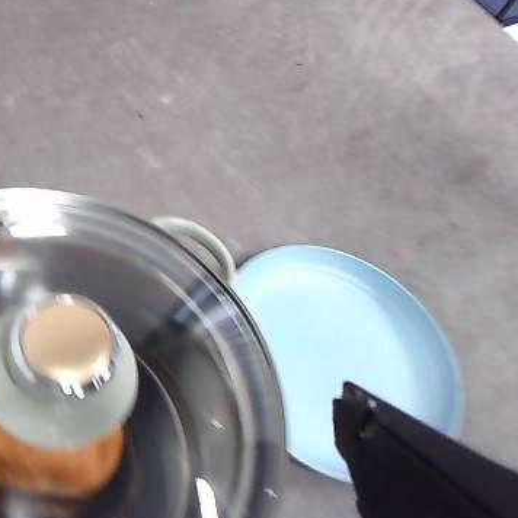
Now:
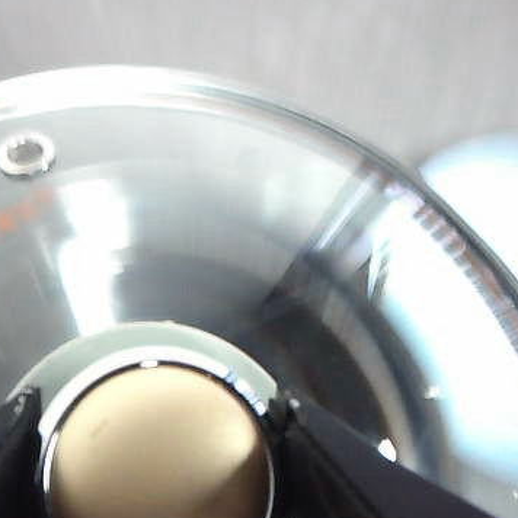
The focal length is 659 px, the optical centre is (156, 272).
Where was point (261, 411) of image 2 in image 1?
moved
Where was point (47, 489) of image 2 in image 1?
moved
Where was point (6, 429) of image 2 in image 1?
on the gripper
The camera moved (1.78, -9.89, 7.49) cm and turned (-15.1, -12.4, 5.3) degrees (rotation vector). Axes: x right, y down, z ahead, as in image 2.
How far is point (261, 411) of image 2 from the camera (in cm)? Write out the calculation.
Match in image 1: it moved, so can't triangulate
Depth ≈ 11.2 cm
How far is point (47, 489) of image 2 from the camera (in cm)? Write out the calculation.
Match in image 1: it moved, so can't triangulate
Depth ≈ 10.8 cm
